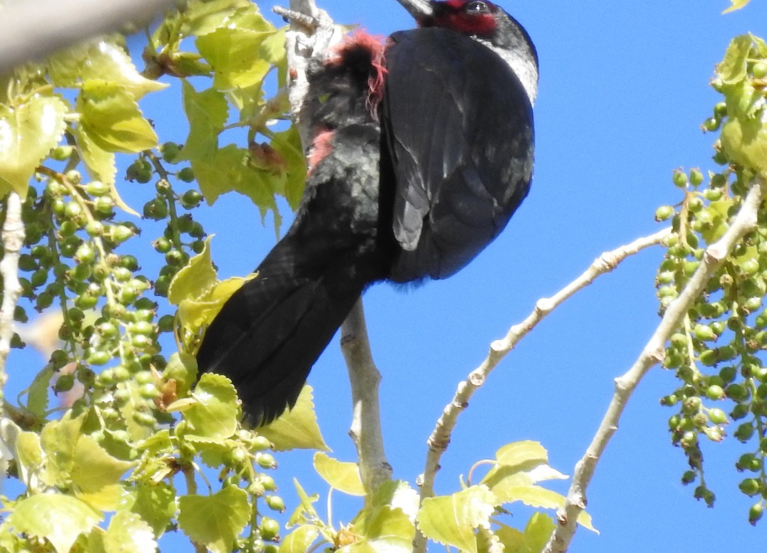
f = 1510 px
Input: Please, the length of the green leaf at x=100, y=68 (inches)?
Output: 2.0
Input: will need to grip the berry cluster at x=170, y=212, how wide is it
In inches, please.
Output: 1.0
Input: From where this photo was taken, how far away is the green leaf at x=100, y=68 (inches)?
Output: 24.9
